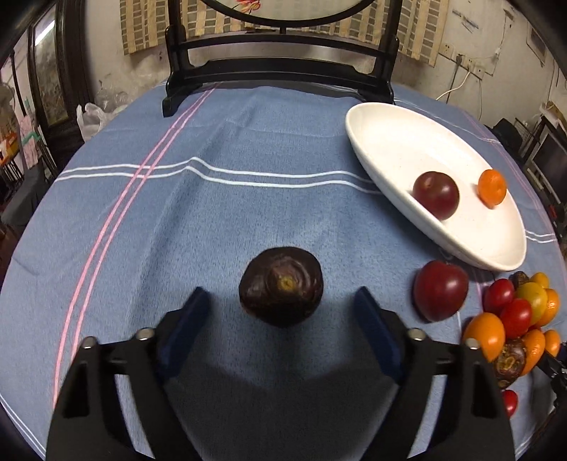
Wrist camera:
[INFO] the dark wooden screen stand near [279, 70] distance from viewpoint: 10.8 inches
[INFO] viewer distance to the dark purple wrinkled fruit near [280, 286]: 4.2 inches
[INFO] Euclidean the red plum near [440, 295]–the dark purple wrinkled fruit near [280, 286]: 3.6 inches
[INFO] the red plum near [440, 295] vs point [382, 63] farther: point [382, 63]
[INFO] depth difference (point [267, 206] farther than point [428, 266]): 1.8 inches
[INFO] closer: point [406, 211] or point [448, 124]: point [406, 211]
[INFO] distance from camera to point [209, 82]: 11.3 inches
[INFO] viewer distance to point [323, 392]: 3.6 inches
